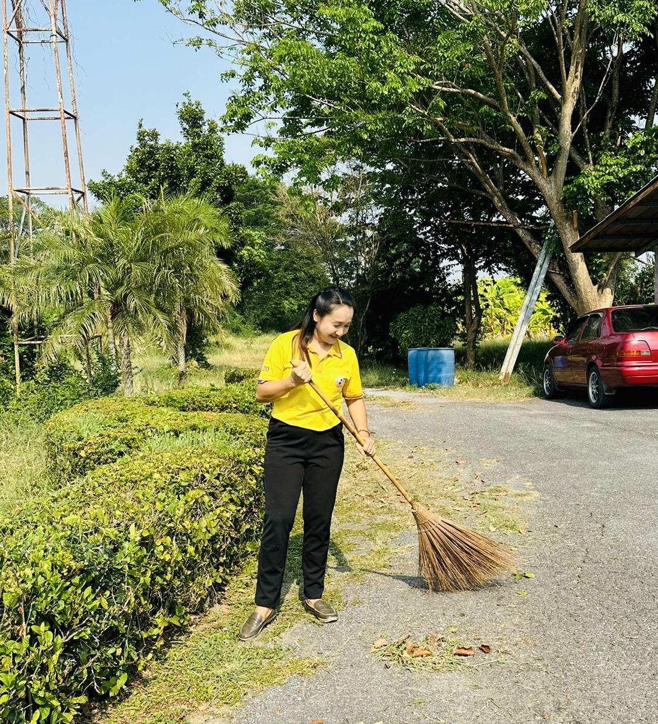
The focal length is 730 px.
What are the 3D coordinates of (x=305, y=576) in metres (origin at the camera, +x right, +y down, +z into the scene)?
(-0.13, 1.23, 4.18)

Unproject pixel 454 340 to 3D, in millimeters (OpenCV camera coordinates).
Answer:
(3746, -636, 21747)

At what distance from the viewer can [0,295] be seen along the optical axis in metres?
11.9

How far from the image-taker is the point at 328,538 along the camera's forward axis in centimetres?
411

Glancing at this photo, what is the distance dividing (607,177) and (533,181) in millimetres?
3422

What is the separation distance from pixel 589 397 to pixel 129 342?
7.55 meters

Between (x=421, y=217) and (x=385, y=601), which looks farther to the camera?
(x=421, y=217)

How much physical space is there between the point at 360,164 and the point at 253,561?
61.2 feet

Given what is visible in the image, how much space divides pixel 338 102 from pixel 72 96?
5.94 meters

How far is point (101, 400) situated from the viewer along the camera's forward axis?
29.3 ft

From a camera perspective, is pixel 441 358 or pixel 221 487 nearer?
pixel 221 487

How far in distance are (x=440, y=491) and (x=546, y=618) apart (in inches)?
114

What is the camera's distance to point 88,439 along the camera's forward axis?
20.7 feet

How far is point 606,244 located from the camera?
15.4 m

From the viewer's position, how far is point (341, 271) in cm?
2313

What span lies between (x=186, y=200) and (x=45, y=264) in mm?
4513

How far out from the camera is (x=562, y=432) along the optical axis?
9.56 m

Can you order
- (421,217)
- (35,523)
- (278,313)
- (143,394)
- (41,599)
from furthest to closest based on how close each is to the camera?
(278,313) → (421,217) → (143,394) → (35,523) → (41,599)

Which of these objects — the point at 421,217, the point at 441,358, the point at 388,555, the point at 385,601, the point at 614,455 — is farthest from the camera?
the point at 421,217

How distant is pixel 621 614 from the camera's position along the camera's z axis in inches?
155

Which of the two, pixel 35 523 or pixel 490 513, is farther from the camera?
pixel 490 513

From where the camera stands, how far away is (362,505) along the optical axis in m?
6.55

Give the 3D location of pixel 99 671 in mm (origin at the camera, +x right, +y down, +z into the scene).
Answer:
(-1004, 1357, 3191)
